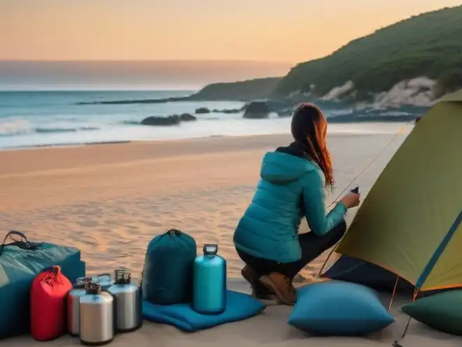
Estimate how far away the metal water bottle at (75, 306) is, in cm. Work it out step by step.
Edges: (80, 277), (71, 335)
Physical span: about 38.1 cm
Span in pixels = sqrt((80 - 71)^2 + (335 - 277)^2) = 59 px
Focal length: about 650 px
Depth = focal length * physical span / span in pixels = 650 * 38.1 / 59 = 419.7 cm
